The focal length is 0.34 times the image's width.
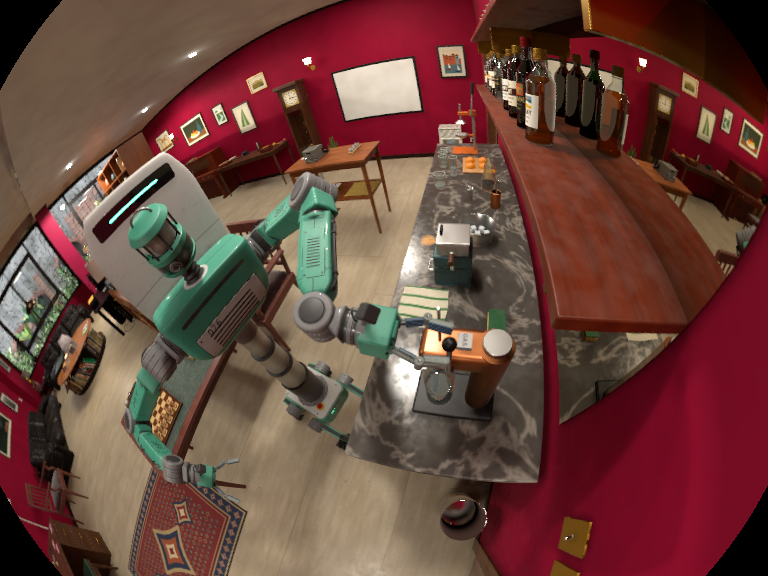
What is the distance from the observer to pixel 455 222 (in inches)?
52.15

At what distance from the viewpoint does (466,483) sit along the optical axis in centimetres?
118.5

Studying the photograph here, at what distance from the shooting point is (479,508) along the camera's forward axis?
0.89 meters

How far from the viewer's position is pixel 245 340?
2.831 ft

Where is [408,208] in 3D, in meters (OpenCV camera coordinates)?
(0.306, -0.993, 3.139)

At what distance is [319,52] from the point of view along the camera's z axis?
2.99m

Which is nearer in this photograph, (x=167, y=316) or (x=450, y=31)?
(x=167, y=316)

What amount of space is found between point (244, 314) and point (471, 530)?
134.5 cm

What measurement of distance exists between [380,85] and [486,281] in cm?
402.2

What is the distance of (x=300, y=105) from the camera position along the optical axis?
12.041ft

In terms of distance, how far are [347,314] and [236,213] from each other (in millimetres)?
5121

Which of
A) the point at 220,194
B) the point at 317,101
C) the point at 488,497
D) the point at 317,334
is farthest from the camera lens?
the point at 220,194

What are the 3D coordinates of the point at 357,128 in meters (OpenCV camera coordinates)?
(-0.478, -2.876, 4.072)

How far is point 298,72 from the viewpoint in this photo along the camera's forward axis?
3.32 m

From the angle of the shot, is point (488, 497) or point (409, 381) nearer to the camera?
point (409, 381)

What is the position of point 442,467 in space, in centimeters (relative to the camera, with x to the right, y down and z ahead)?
(16.9, 51.7, 61.4)

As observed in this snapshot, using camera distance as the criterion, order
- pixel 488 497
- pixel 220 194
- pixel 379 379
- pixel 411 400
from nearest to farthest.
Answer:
pixel 411 400 → pixel 379 379 → pixel 488 497 → pixel 220 194

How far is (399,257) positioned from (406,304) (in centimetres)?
158.0

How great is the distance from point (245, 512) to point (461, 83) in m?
5.55

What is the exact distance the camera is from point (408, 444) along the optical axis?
0.68 metres

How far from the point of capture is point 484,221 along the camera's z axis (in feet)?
3.96

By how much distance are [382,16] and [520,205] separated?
3.81 metres

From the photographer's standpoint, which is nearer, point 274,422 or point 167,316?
point 167,316
